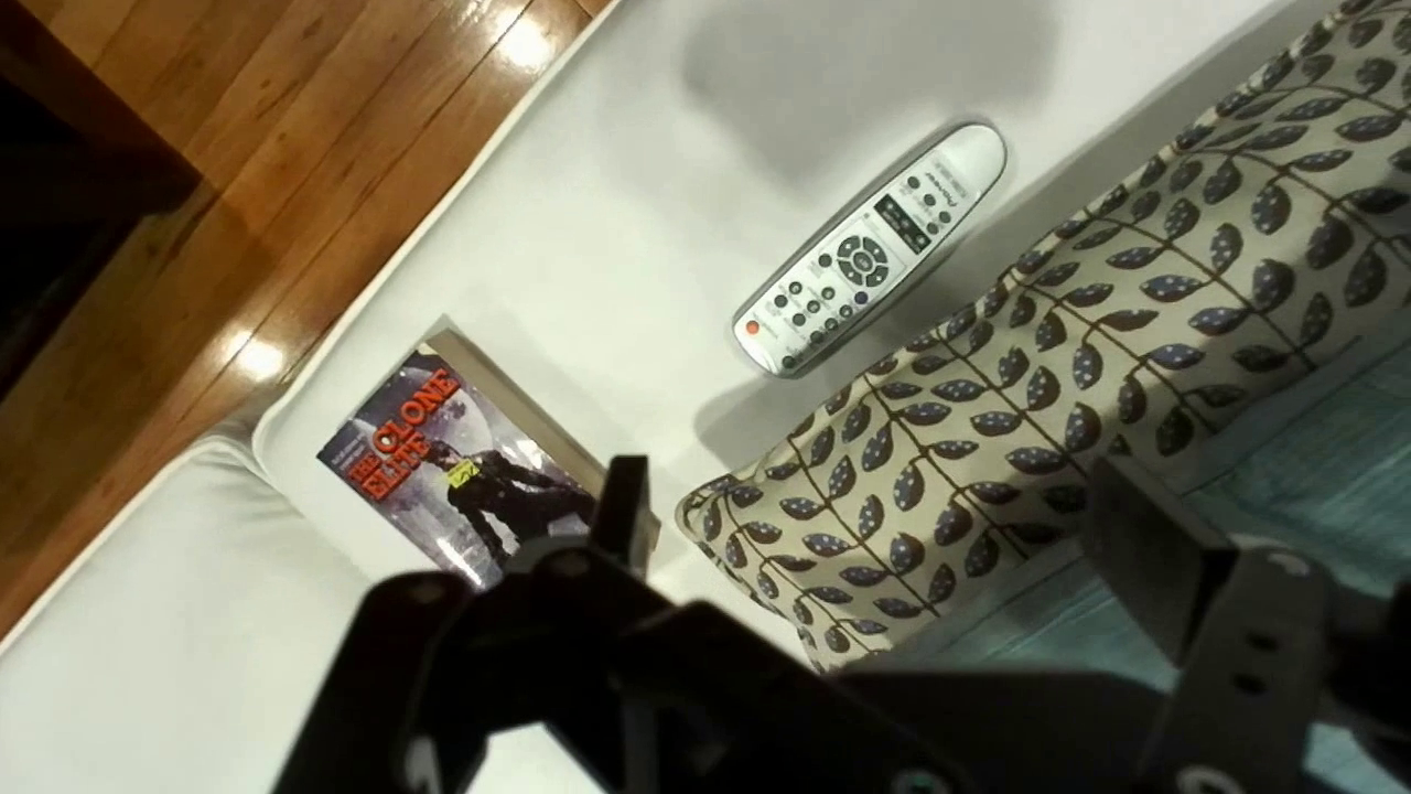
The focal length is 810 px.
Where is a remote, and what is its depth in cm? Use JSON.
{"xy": [825, 293], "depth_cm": 42.5}
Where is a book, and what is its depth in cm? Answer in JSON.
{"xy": [448, 450], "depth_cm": 44.7}
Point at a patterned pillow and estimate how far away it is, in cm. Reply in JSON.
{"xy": [1213, 279], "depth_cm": 28.8}
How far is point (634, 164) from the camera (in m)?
0.425
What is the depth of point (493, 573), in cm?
47.1
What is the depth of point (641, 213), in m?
0.431
